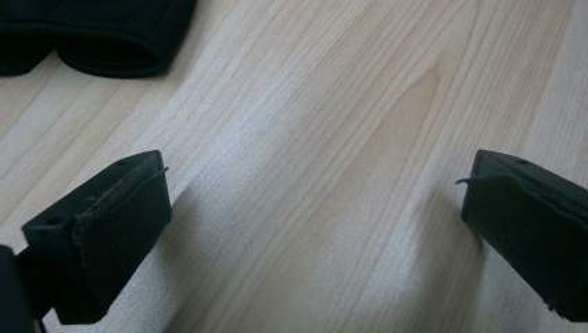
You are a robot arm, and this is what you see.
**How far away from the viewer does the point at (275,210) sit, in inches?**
3.8 in

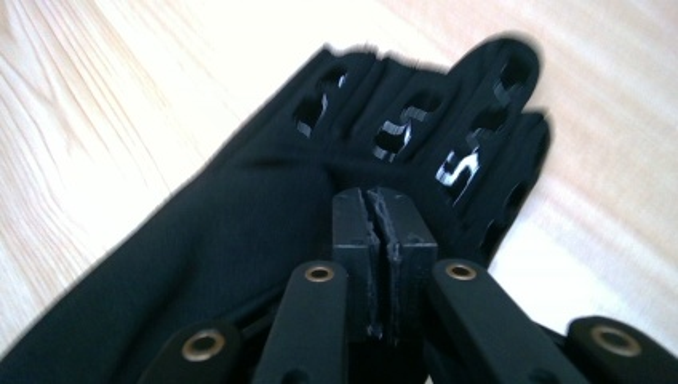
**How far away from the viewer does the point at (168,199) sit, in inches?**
4.6 in

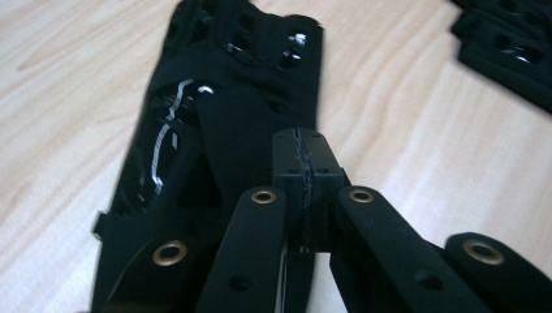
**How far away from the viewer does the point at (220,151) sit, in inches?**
5.1 in

